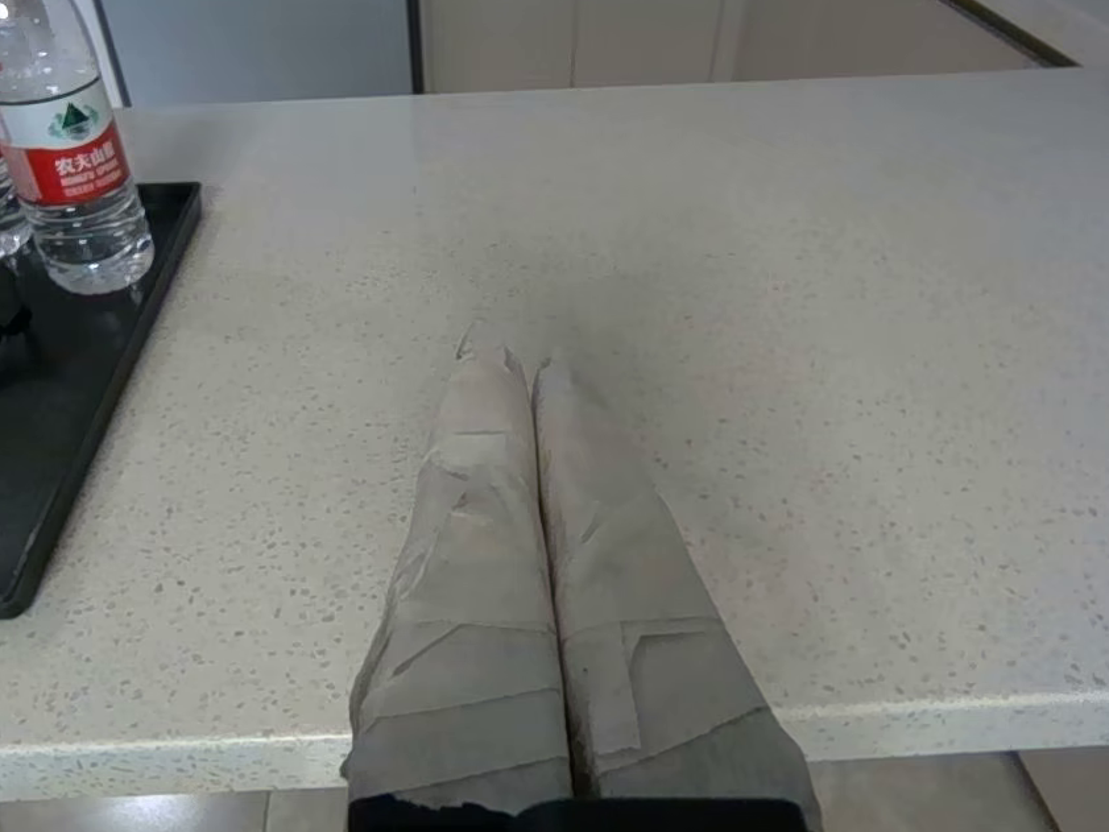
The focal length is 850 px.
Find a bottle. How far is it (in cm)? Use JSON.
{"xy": [20, 21], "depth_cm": 40.9}
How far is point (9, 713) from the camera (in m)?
0.30
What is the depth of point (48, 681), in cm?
31.4
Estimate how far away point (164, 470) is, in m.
0.39
